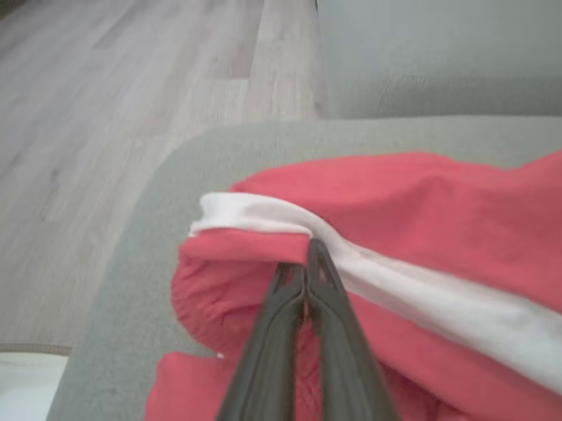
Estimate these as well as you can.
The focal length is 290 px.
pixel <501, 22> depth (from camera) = 16.4 inches
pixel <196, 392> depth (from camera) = 4.9 inches
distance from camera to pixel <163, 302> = 7.6 inches
